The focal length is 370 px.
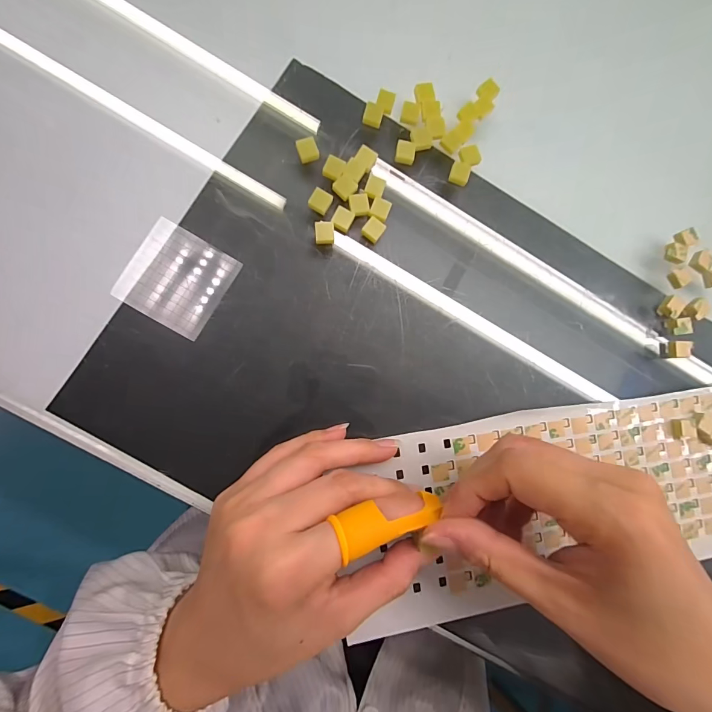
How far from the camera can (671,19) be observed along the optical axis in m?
0.723

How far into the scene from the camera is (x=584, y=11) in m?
0.811

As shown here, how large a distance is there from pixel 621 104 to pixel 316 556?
1.148m

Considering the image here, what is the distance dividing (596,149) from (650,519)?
42.94 inches

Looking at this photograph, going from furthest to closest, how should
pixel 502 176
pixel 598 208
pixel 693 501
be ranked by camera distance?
pixel 502 176 > pixel 598 208 > pixel 693 501

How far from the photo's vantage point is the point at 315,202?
0.200 meters

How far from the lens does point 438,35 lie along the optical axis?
3.167ft

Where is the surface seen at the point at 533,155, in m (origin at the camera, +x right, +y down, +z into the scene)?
(0.493, -0.557, 1.014)

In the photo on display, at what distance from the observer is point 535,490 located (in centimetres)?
13.5

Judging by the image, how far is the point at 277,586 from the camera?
0.131 meters

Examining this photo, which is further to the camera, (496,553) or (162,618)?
(162,618)

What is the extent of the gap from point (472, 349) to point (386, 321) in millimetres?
222

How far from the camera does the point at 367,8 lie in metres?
0.964

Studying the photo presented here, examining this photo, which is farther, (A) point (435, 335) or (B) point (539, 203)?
(B) point (539, 203)

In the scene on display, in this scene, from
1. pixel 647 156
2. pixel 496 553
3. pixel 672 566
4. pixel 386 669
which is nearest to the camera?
pixel 672 566

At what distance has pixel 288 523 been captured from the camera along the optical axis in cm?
14.7

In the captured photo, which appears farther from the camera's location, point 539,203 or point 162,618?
point 539,203

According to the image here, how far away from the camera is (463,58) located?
98.1 centimetres

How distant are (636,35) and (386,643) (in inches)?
46.69

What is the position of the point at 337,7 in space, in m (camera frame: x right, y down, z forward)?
(-0.049, -0.920, 0.964)

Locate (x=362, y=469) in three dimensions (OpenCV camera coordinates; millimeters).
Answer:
(4, 60, 194)

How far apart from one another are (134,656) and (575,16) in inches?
50.07

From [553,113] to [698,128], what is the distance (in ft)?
1.048
